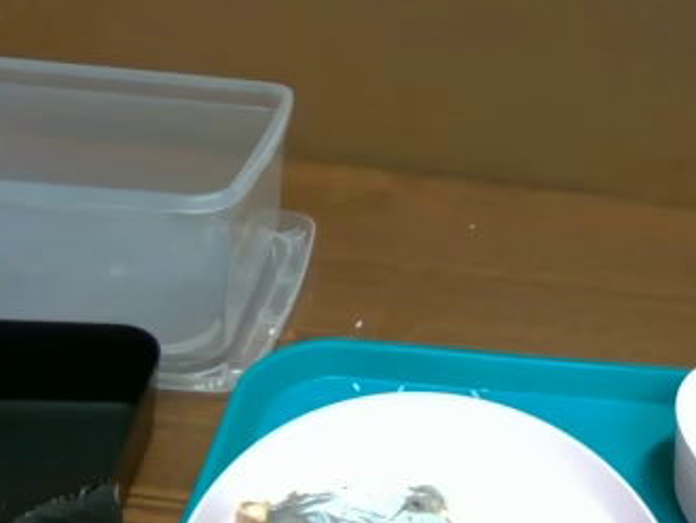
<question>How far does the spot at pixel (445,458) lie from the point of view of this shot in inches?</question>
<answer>12.4 in.</answer>
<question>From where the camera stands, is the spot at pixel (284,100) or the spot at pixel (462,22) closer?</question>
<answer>The spot at pixel (284,100).</answer>
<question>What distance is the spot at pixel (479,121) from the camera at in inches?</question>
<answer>23.2 in.</answer>
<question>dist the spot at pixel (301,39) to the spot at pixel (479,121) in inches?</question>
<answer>6.5 in.</answer>
